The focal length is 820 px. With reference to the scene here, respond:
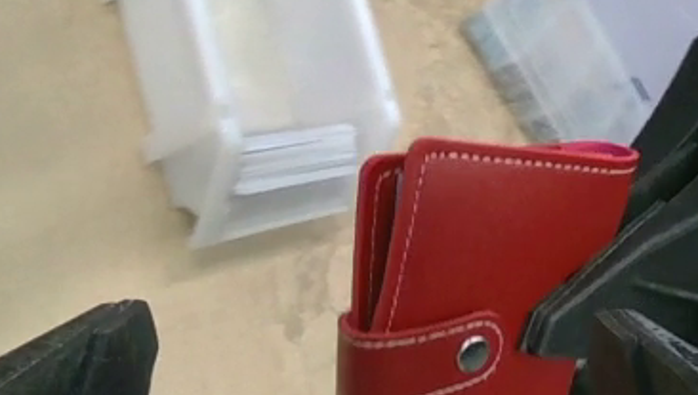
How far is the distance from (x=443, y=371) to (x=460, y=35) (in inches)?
19.07

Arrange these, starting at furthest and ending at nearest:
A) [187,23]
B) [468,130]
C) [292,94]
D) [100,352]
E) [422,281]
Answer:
[468,130] → [292,94] → [187,23] → [422,281] → [100,352]

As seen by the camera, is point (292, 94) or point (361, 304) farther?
point (292, 94)

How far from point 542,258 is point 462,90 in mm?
440

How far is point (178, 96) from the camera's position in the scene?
16.35 inches

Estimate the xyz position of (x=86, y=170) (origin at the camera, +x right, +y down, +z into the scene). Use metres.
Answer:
(-0.130, -0.014, 0.420)

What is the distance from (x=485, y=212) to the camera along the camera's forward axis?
194 millimetres

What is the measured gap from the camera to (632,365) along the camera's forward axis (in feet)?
0.397

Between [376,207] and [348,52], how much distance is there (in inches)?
11.58

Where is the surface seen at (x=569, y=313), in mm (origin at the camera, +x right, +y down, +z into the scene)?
(59, 31, 214)

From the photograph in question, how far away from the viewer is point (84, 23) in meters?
0.438

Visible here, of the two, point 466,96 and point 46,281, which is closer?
point 46,281

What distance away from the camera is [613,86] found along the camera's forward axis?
2.375 feet

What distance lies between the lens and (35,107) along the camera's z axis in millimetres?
410

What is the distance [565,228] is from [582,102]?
50.6 cm

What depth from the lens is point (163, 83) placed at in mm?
427

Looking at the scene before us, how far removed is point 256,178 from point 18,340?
131mm

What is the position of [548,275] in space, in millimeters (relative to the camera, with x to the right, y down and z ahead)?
(53, 21, 213)

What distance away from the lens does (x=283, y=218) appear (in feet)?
1.478

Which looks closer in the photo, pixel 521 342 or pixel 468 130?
pixel 521 342

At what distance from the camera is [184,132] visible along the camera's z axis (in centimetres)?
40.9

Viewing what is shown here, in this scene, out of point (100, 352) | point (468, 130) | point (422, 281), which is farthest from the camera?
point (468, 130)

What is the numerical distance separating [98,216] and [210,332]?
85mm
